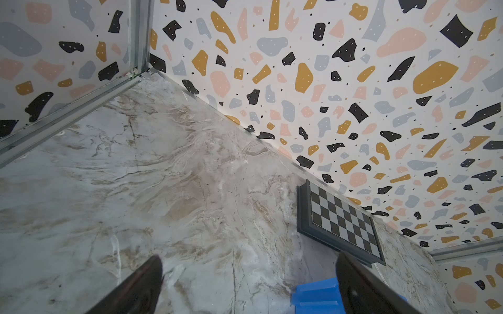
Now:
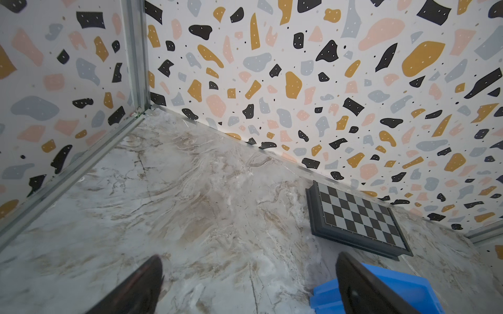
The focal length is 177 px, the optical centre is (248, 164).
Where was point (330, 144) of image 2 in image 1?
[327, 147]
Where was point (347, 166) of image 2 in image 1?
[339, 171]
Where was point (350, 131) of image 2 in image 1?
[349, 137]
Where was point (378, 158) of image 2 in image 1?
[369, 169]
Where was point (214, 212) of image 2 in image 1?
[204, 193]
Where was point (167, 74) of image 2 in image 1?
[172, 38]
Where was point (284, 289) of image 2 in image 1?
[263, 281]
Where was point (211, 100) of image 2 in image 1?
[216, 77]
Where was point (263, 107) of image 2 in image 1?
[269, 95]
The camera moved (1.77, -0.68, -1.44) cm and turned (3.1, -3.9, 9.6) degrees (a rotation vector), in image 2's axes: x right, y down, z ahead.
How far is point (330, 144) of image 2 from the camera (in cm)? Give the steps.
In image 1: (327, 147)
Lens distortion: small
With the camera's turn undone = (327, 147) rotated by (-3.1, 3.9, -9.6) degrees = (338, 142)
Disparity in x = 338 - 330 = 8 px, too small to triangulate
Depth ≈ 51.1 cm
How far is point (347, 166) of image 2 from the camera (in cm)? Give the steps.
In image 1: (339, 171)
Lens distortion: small
With the camera's turn undone = (339, 171) rotated by (-3.1, 3.9, -9.6) degrees = (356, 164)
Disparity in x = 356 - 347 = 9 px, too small to triangulate
Depth ≈ 55.2 cm
